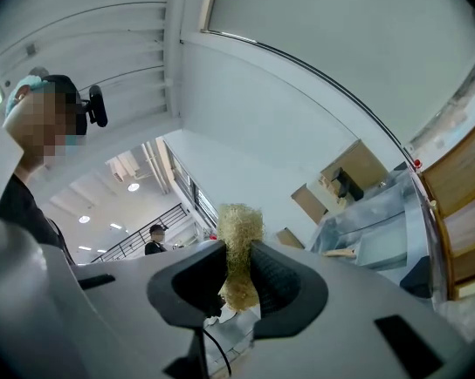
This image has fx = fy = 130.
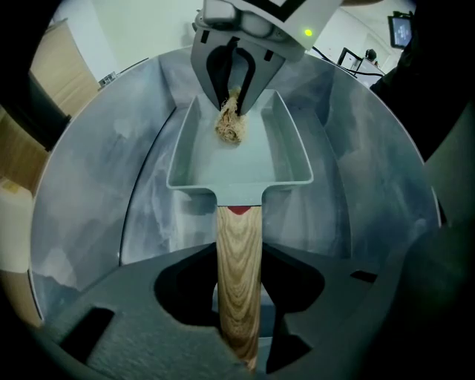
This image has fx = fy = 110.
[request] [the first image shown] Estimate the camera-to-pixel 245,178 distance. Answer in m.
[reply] Roughly 1.320 m from the viewpoint.
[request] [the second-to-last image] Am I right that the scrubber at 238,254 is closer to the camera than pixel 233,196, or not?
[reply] Yes
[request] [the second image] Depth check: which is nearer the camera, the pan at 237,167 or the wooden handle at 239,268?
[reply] The wooden handle, I think.
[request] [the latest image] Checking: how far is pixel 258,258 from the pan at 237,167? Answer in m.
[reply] Looks like 0.114 m.
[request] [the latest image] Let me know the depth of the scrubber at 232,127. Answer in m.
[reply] The depth is 0.140 m.
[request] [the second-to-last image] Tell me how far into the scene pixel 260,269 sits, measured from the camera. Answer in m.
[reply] Around 0.089 m.
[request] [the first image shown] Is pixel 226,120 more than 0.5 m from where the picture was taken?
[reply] Yes
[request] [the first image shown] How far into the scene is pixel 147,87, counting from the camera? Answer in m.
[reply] 1.140 m.
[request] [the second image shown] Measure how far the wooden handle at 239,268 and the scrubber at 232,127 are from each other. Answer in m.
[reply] ~0.158 m
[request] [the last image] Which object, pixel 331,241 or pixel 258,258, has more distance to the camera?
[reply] Pixel 331,241 is the farther one.
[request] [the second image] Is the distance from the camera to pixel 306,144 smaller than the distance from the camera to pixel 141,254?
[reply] No
